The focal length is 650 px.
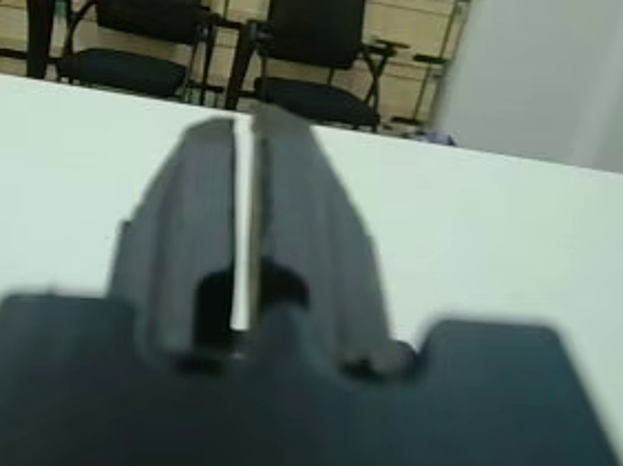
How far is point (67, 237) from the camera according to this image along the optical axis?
0.335 meters

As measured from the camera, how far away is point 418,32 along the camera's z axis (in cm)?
289.3

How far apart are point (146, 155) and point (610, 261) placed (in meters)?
0.344

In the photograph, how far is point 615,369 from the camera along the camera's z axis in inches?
13.87

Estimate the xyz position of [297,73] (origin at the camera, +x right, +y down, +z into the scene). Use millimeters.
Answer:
(-62, -693, 2809)

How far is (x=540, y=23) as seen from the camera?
2.842 m

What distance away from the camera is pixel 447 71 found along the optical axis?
2.993 meters

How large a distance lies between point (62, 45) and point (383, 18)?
1.367 m

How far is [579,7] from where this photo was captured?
2828 mm

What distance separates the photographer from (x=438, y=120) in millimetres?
2992

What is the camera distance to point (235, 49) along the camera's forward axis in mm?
2601

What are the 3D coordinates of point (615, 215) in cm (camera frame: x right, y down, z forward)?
(26.4, -1.7, 60.7)

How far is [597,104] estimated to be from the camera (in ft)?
9.758

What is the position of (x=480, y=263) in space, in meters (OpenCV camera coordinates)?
(0.108, 0.019, 0.439)
